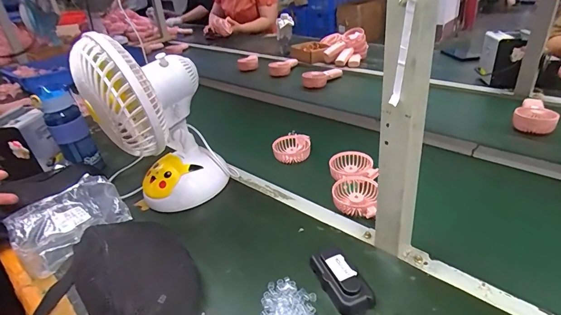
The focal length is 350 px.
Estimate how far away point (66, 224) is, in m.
0.609
